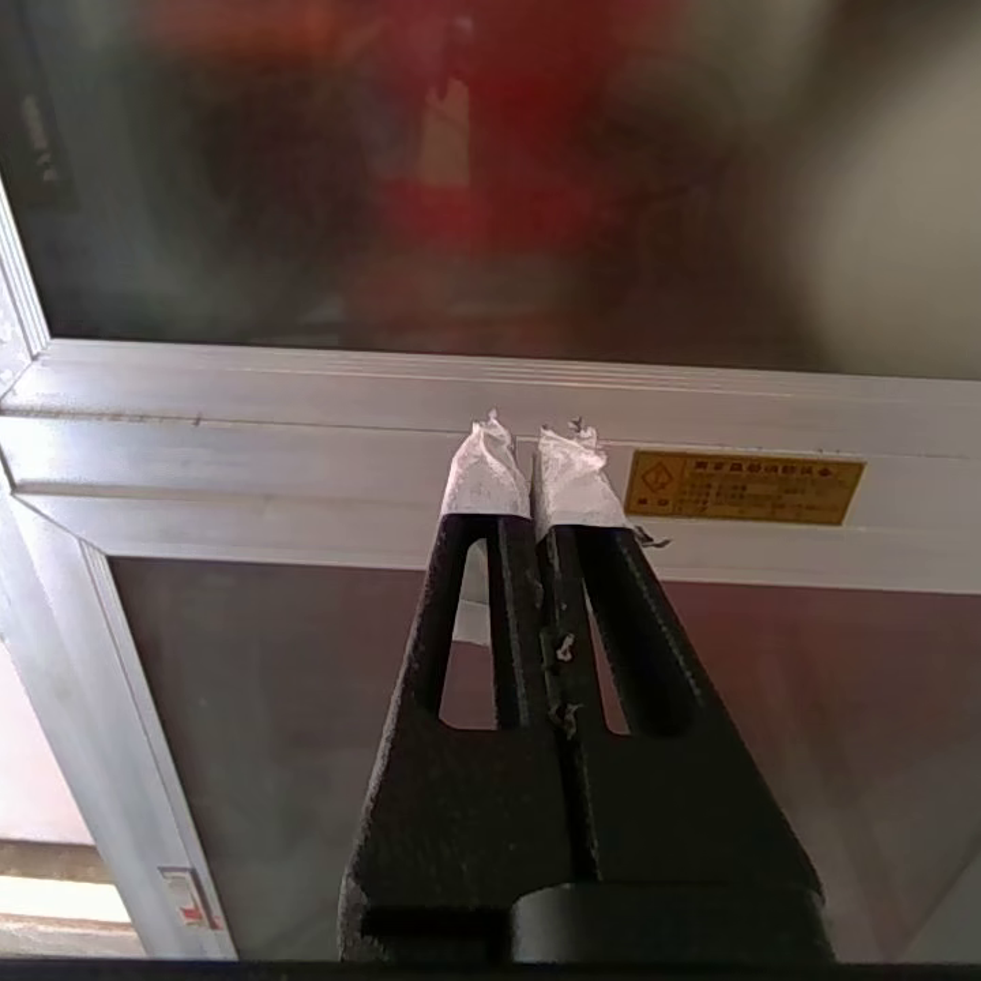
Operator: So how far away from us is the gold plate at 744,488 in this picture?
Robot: Seen from the camera, the gold plate at 744,488 lies at a depth of 39.1 cm.
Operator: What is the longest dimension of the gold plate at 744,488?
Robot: The span of the gold plate at 744,488 along its longest direction is 10.2 cm.
